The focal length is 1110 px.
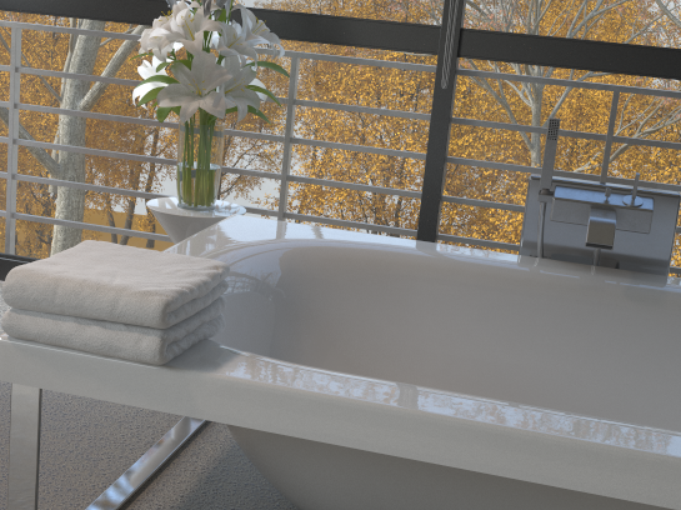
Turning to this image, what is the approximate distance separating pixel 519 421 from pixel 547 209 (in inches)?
52.8

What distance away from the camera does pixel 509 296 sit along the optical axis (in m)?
2.88

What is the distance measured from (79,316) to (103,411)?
112 cm

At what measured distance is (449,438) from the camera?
1795 mm

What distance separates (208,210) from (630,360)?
4.31 ft

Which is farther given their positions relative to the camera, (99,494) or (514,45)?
(514,45)

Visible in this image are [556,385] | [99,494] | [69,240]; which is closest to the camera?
[99,494]

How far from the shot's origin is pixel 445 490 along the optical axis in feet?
6.86

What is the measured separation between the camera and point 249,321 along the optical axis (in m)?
2.71

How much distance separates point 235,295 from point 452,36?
1.33 m

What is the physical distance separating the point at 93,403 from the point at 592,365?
1.34 metres

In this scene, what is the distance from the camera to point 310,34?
12.0ft

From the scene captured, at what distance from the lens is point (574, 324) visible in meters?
2.84

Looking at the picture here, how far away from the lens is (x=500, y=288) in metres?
2.89

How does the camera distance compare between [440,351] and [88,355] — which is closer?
[88,355]

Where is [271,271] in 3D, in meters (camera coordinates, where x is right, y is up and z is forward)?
(-0.18, -0.04, 2.82)

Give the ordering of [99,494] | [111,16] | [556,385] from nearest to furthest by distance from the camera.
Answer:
[99,494] < [556,385] < [111,16]

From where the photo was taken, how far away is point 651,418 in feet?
9.06

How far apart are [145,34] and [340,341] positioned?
3.48ft

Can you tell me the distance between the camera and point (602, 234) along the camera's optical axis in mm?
2785

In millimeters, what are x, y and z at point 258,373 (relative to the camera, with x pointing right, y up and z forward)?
(-142, -203, 1900)

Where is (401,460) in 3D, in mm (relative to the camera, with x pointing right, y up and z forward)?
(114, -383, 2073)
